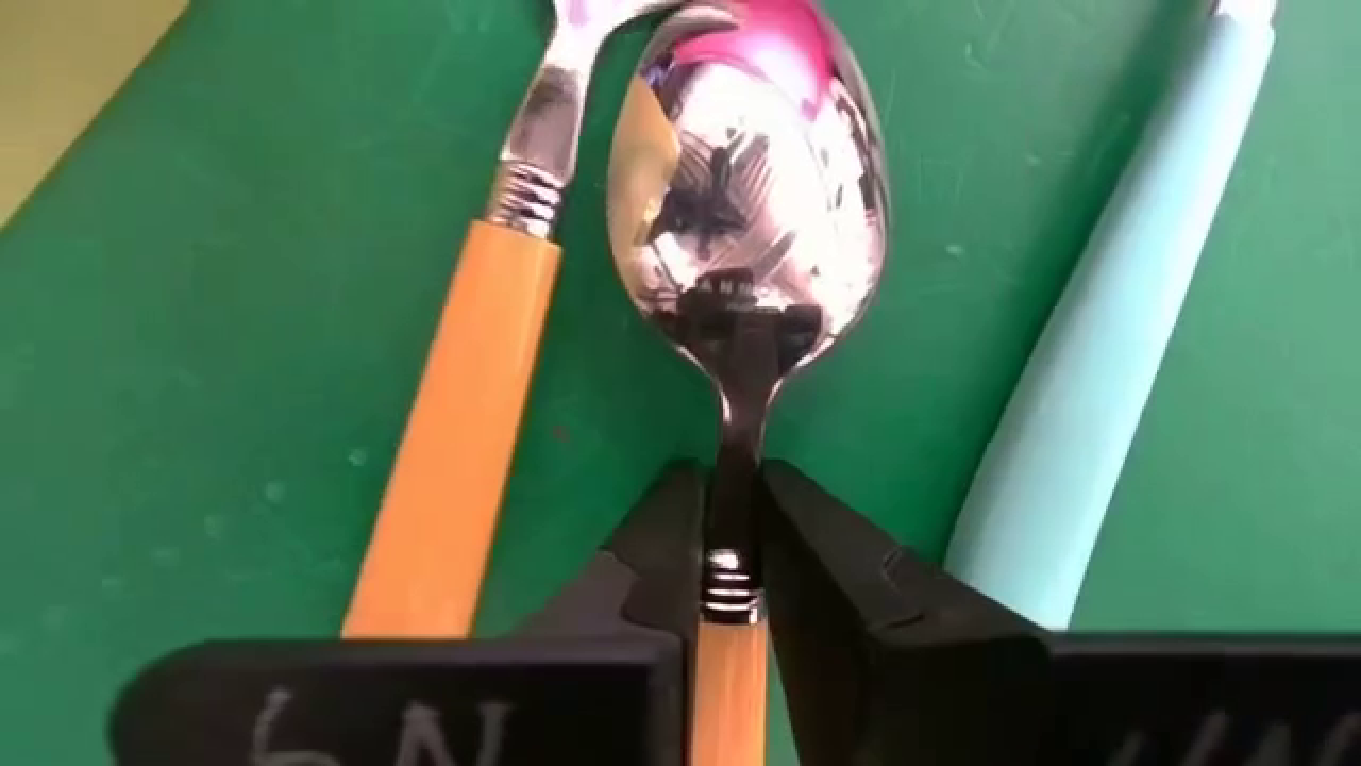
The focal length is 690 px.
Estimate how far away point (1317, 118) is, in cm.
10.3
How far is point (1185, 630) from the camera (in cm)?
10.7
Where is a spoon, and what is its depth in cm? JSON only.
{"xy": [749, 181], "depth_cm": 8.5}
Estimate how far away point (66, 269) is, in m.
0.088
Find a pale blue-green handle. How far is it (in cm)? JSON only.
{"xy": [1028, 528], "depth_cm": 9.1}
